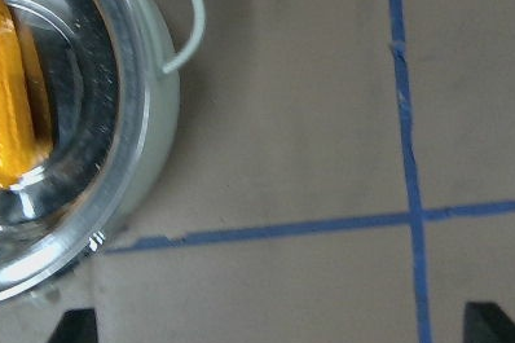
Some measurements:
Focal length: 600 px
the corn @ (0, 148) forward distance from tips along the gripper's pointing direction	0.210 metres
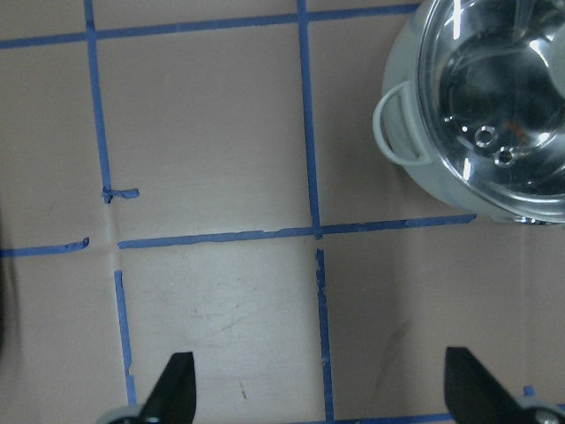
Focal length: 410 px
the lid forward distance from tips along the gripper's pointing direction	0.263 metres
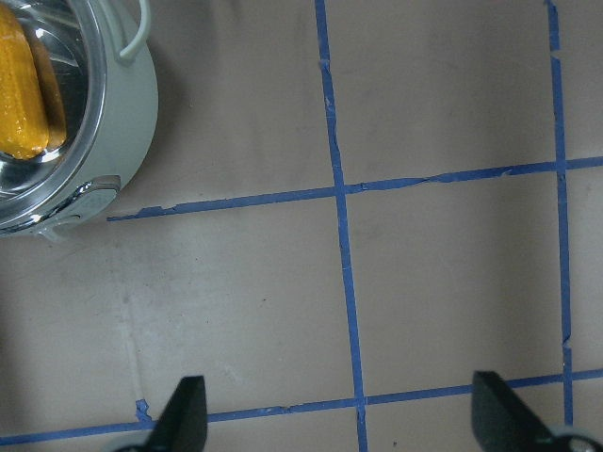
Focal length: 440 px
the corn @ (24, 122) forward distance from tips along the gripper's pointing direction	0.220 metres
